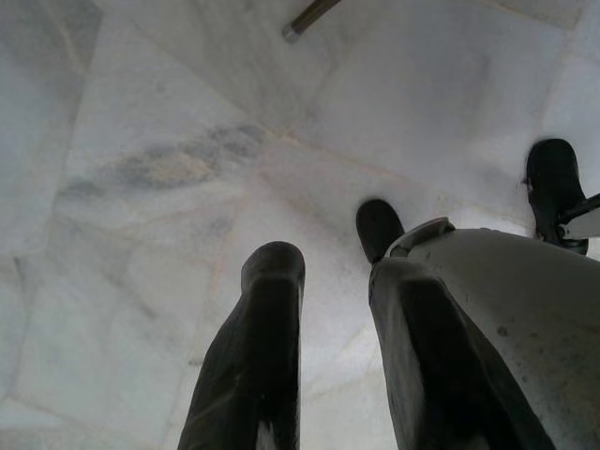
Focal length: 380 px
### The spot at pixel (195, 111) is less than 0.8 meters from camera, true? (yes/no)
yes

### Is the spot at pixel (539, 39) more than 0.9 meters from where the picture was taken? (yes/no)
no

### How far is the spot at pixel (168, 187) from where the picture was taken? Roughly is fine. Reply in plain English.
Roughly 0.66 meters from the viewpoint.

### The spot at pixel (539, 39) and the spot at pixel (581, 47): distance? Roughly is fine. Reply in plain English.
Best guess: 0.06 meters.

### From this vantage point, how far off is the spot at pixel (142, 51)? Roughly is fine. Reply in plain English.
The spot at pixel (142, 51) sits about 0.63 meters away.

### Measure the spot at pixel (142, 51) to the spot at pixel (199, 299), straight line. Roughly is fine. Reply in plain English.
Looks like 0.43 meters.

